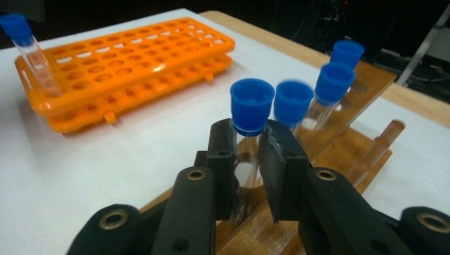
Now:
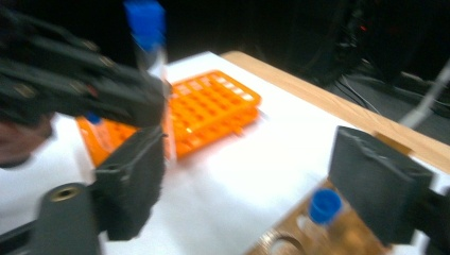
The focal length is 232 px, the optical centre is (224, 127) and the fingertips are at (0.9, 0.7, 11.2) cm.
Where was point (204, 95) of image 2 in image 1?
[170, 39]
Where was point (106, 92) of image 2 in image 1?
out of view
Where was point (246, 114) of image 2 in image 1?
[218, 61]
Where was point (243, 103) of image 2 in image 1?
[212, 46]
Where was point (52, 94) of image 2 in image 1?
out of view
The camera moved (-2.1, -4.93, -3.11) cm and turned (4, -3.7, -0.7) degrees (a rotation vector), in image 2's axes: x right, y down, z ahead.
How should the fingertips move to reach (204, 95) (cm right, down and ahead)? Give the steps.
Match in image 1: (170, 39)
Lens distortion: small
Corrected for the turn = (170, 39) rotated by (-4, 3.7, 0.7) degrees = (188, 58)
Shift in y = 58 - 95 = -37 px
Pixels from centre = 58 - 127 = -69 px
Depth = (focal length · move down - pixels from centre · move ahead) / shift = (232 · (-4.93) - (-69) · (-3.11)) / (-37) = (-1143.76 - 214.59) / (-37) = -1358.35 / (-37) = 36.7 cm
Right of the camera = (x - centre x) · depth / focal length = (204 - 224) · 36.7 / 232 = -3.2 cm
Down from the camera = (y - centre y) · depth / focal length = (95 - 127) · 36.7 / 232 = -5.1 cm
From the fingertips = (right, down, depth) - fingertips = (-3.2, -5.1, 36.7) - (0.9, 0.7, 11.2) = (-4.1, -5.8, 25.5) cm
If I closed now, would that point be between the fingertips? no
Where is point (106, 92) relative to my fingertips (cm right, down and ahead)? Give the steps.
Match in image 1: out of view, so can't triangulate
Depth by eye ≈ 12.5 cm
Right of the camera = (x - centre x) · depth / focal length = (106 - 224) · 12.5 / 232 = -6.4 cm
Down from the camera = (y - centre y) · depth / focal length = (92 - 127) · 12.5 / 232 = -1.9 cm
From the fingertips = (right, down, depth) - fingertips = (-6.4, -1.9, 12.5) - (0.9, 0.7, 11.2) = (-7.3, -2.6, 1.3) cm
If I closed now, would that point be between the fingertips? no
